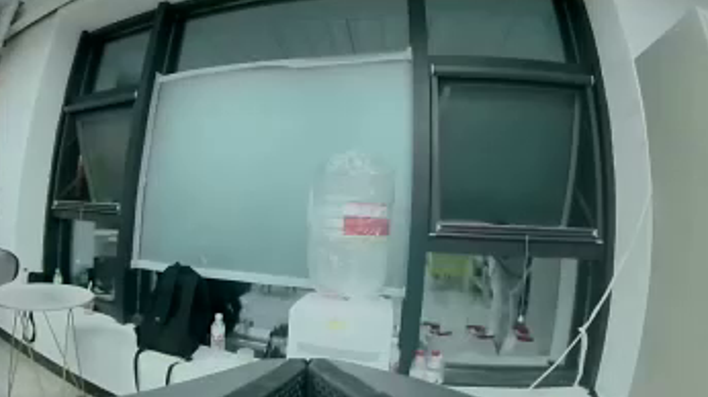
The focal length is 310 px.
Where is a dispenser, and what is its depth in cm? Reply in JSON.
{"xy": [342, 326], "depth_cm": 83.7}
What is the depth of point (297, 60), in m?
1.64
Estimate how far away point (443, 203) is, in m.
1.37
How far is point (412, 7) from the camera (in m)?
1.44
